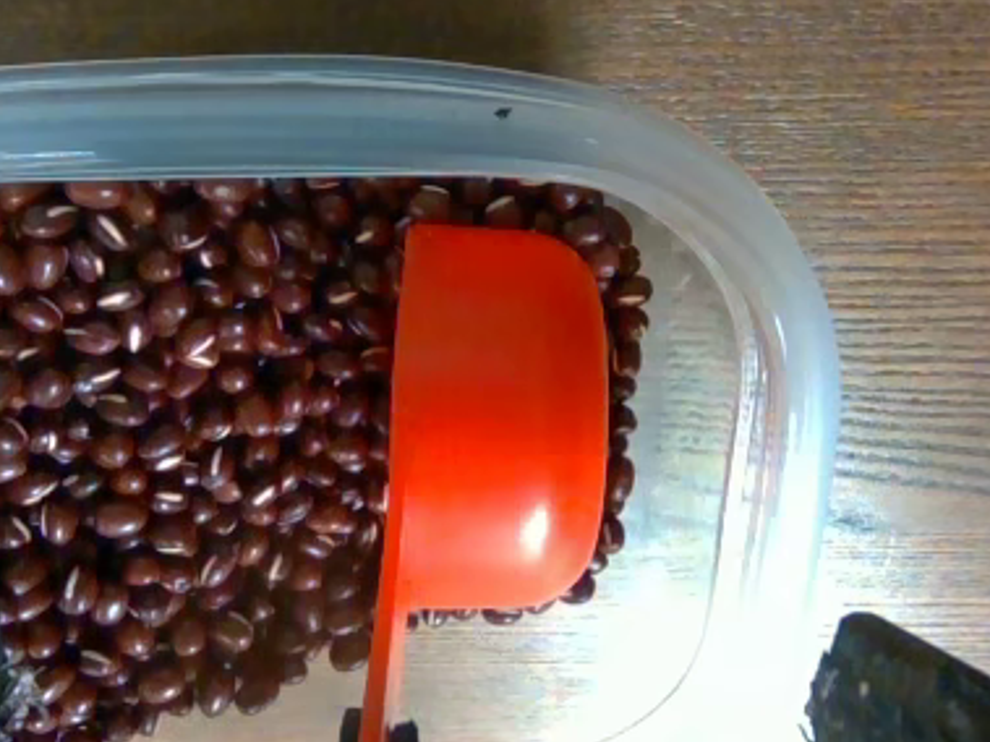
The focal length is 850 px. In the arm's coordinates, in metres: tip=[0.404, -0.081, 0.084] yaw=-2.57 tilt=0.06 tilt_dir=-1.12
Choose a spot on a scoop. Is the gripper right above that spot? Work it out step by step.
Scoop: pixel (497, 369)
Going straight down, the gripper lands at: (422, 558)
Offset right in the image: about 0.009 m
Offset up in the image: about 0.024 m
Image right, in the arm's axes = (cos(yaw), sin(yaw)) = (cos(-2.57), sin(-2.57)) = (-0.841, -0.541)
Image up, in the arm's axes = (-sin(yaw), cos(yaw)) = (0.541, -0.841)
Move = offset right * image right + offset up * image up = 0.009 * (-0.841, -0.541) + 0.024 * (0.541, -0.841) = (0.005, -0.025) m
Goal = tip + move = (0.404, -0.081) + (0.005, -0.025) = (0.409, -0.106) m
Distance to move = sqrt(0.005^2 + (-0.025)^2) = 0.025 m
Lined up (within 0.02 m)? 0.025 >= 0.02, so no
